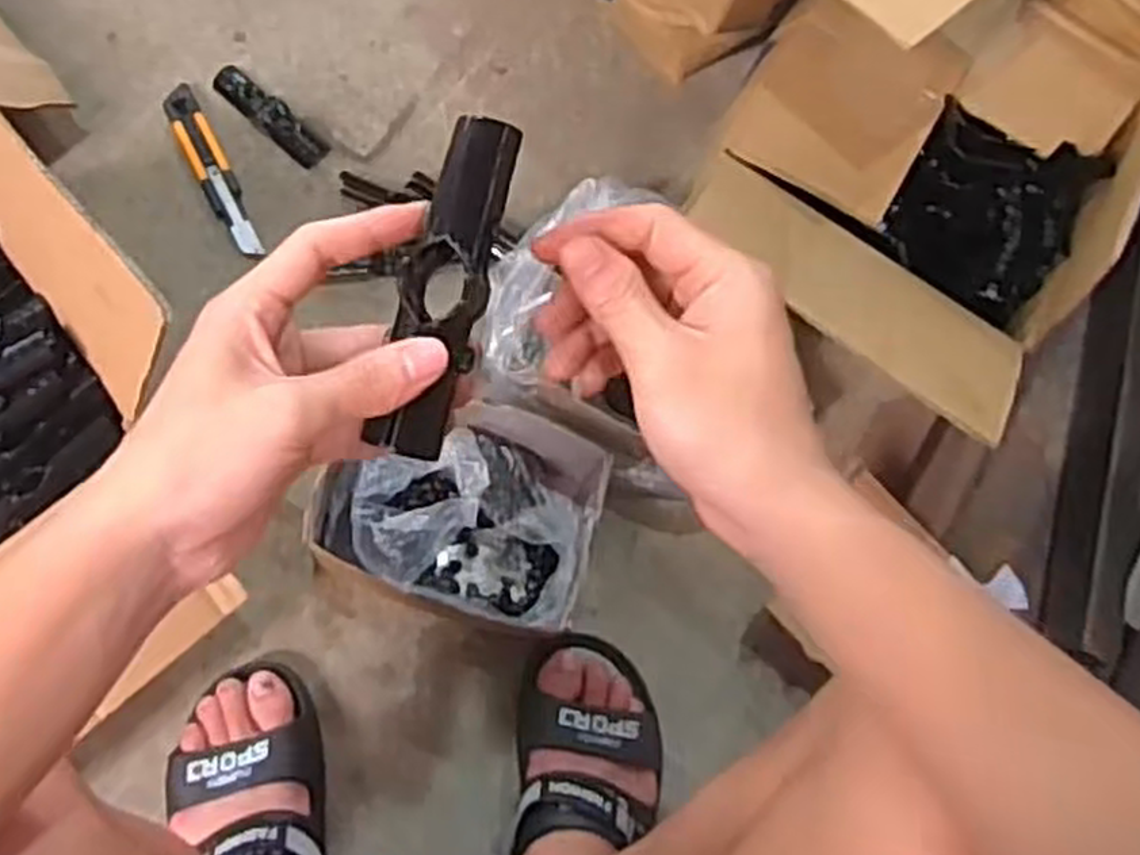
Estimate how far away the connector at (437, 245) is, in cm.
40.3
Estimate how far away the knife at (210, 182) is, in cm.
95.4
